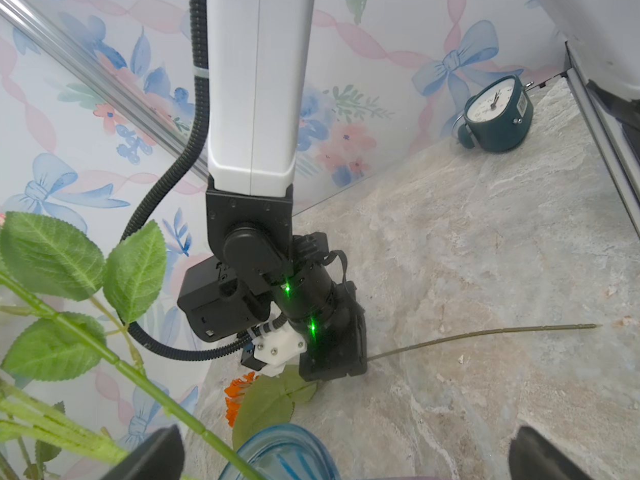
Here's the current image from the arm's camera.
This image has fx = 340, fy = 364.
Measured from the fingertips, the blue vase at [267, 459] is 12.4 centimeters away.
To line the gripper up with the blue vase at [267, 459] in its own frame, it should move 4.4 centimeters left and 9.9 centimeters down.
